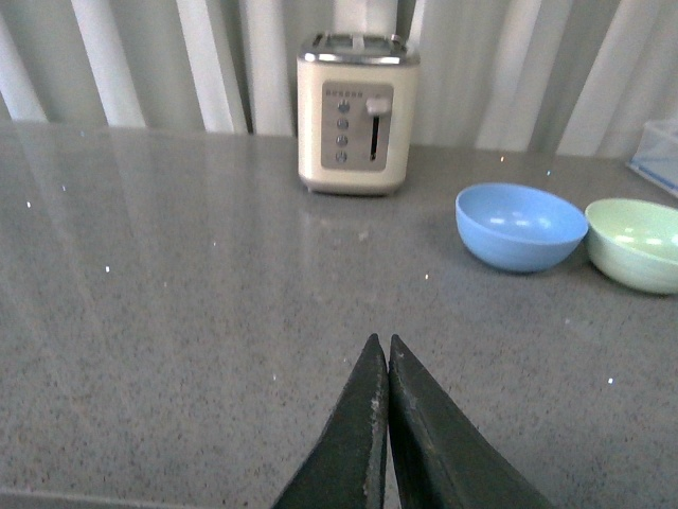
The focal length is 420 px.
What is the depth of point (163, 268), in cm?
43.1
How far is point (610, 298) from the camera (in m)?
0.415
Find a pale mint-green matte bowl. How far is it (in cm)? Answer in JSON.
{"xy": [646, 267], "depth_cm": 39.4}
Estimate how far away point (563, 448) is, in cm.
27.8
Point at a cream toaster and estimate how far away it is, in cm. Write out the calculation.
Position in the image: (356, 79)
Edge pixels: (298, 112), (412, 115)
Span in the image = √((412 - 298)² + (115 - 112)²) = 114 px
Real span ≈ 14.2 cm
Depth = focal length × real span / span in the image = 420 × 14.2 / 114 = 52.3 cm
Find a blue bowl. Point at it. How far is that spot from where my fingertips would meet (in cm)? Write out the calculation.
Where the fingertips would meet: pixel (375, 350), depth ≈ 10.2 cm
Blue bowl: pixel (521, 228), depth ≈ 50.1 cm
Ahead = object depth - fingertip depth = 50.1 - 10.2 = 39.9 cm
Right of the fingertips ≈ 20.9 cm
Down from the fingertips ≈ -6.0 cm
Distance = √(ahead² + right² + down²) = √(39.9² + 20.9² + (-6.0)²) = 45.4 cm
